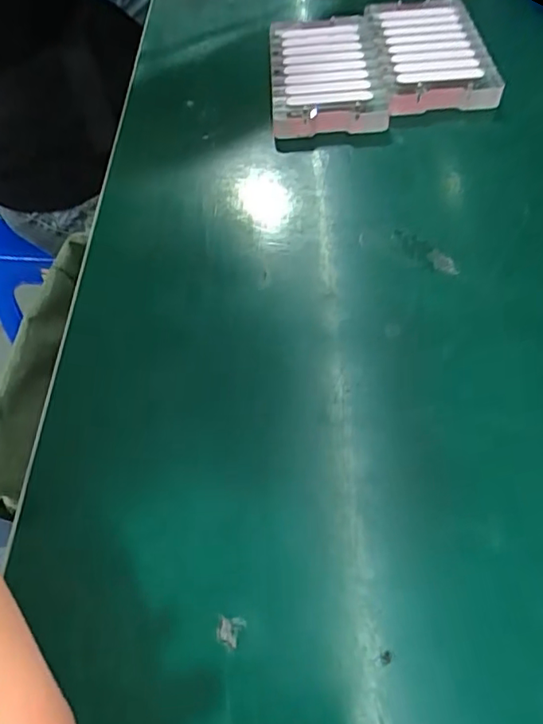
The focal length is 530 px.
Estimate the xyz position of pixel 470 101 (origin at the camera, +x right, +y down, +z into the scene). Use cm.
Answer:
(12.0, -15.6, 32.7)

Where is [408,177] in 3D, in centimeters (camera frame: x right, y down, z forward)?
(7.4, -9.9, 28.9)

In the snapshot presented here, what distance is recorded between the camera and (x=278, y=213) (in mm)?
275

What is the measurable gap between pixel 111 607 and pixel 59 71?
578 mm

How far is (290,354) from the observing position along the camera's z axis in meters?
0.225

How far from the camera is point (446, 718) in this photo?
5.80 inches

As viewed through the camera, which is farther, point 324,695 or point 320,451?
point 320,451

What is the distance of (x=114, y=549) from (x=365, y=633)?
89mm

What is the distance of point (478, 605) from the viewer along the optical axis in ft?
0.536

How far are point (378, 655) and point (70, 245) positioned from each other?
0.550 meters

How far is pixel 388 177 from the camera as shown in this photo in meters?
0.290

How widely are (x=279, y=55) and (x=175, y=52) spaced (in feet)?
0.273

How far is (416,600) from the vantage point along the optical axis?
0.166 m

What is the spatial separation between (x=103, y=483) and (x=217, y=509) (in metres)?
0.047

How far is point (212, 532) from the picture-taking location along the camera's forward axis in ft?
0.601

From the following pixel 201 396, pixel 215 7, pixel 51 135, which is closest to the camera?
pixel 201 396

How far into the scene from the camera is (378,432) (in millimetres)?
203

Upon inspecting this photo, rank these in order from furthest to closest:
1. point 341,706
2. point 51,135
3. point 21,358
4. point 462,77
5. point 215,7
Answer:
point 51,135
point 21,358
point 215,7
point 462,77
point 341,706

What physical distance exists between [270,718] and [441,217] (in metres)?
0.228

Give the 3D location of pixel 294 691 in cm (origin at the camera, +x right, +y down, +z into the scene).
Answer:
(0.7, 9.8, 15.3)

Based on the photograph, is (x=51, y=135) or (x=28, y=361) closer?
(x=28, y=361)

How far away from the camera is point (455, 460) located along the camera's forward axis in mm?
193

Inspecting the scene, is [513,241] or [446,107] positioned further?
[446,107]
